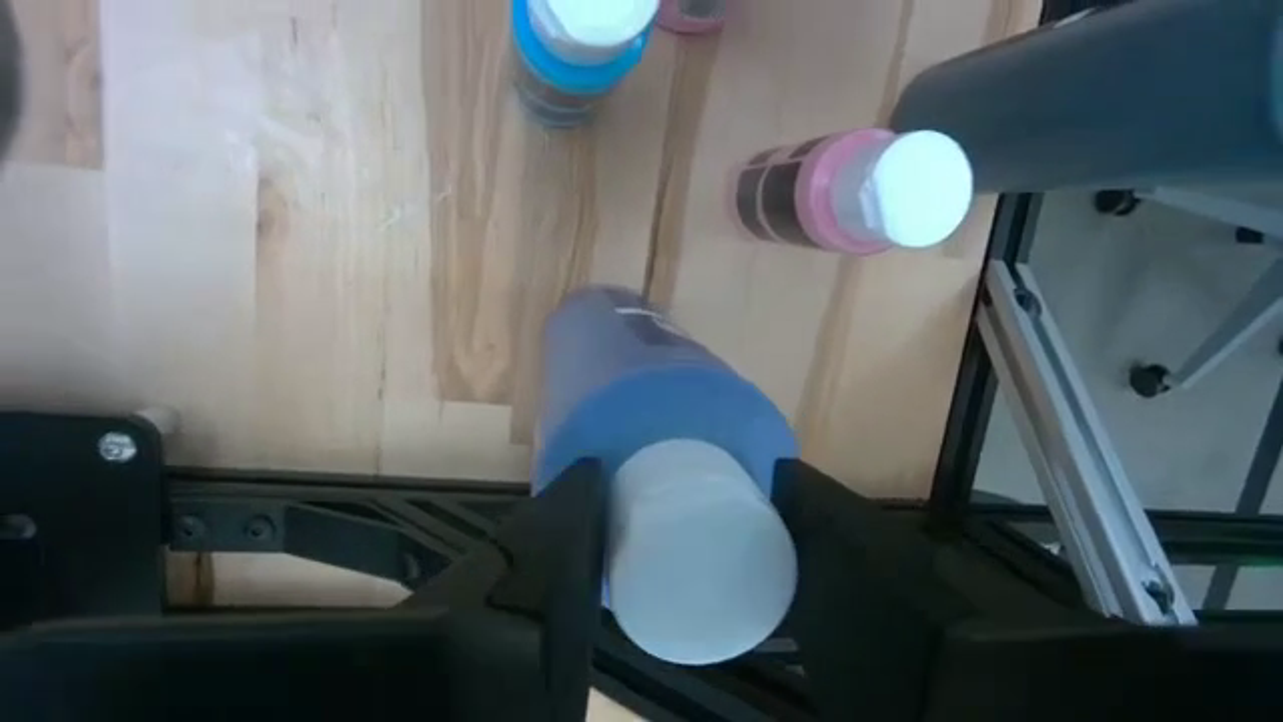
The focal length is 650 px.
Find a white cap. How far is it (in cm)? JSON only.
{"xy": [702, 554], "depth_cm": 9.1}
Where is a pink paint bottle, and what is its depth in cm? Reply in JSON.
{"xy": [863, 191], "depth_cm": 15.2}
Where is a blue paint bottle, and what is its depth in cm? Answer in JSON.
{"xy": [582, 39], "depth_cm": 13.0}
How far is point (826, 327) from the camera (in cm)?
26.2
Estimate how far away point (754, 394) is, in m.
0.12
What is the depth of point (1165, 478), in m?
1.36
